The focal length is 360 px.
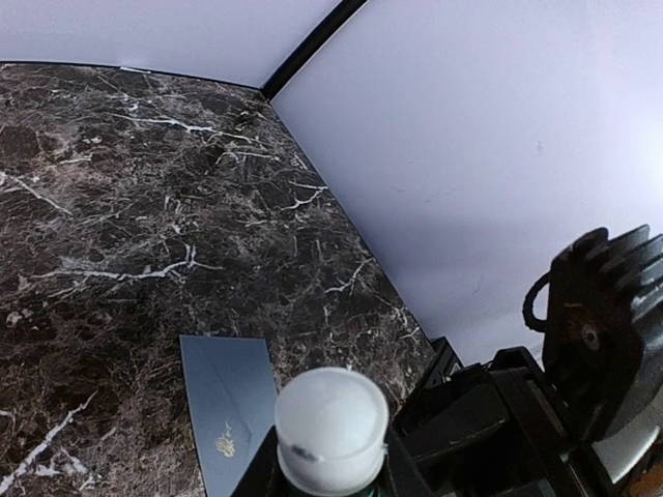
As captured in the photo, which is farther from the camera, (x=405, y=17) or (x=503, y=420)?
(x=405, y=17)

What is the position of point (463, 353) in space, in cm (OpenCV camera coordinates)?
(31.1, 22.9, 72.2)

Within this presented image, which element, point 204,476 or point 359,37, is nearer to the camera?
point 204,476

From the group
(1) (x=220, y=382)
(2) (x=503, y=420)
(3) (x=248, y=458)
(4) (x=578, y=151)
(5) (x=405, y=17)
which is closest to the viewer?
(2) (x=503, y=420)

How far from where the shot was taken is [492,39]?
561 mm

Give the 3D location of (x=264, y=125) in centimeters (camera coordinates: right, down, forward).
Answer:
(-12.0, -25.6, 70.0)

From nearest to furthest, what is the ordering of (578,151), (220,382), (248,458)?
(248,458) < (220,382) < (578,151)

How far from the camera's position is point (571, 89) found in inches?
19.79

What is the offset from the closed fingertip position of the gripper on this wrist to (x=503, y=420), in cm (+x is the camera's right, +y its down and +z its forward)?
(6.2, 0.7, 1.3)

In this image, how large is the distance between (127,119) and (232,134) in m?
0.20

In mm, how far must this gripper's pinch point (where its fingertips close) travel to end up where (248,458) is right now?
277

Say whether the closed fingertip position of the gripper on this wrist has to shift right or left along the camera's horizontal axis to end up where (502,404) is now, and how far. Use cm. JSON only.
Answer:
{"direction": "right", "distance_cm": 6.4}

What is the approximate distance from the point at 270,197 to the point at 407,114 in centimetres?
34.5

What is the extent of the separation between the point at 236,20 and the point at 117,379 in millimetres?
639

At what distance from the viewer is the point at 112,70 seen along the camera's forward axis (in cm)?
46.0

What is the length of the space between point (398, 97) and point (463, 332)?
522 millimetres

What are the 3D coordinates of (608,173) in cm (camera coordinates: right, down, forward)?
(52.7, -14.1, 49.8)

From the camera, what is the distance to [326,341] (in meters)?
0.49

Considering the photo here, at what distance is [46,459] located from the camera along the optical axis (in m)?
0.18

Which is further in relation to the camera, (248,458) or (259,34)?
(259,34)

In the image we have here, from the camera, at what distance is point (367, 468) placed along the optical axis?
0.201 ft

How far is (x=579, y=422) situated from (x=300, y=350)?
14.70 inches

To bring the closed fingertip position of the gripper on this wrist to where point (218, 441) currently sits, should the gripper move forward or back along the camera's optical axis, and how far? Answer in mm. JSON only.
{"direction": "forward", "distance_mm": 207}

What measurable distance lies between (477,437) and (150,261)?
35.6cm

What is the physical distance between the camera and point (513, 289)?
642 mm

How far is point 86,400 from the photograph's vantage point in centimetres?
23.7

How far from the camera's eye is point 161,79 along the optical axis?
1.769 feet
